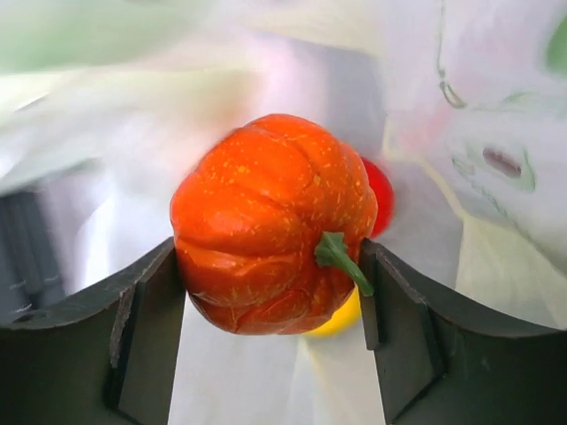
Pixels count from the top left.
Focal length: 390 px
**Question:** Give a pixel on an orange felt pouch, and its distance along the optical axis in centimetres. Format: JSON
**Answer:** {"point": null, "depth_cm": null}

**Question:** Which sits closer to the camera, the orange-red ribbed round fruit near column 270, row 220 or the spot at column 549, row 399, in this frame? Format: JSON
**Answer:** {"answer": "spot at column 549, row 399"}

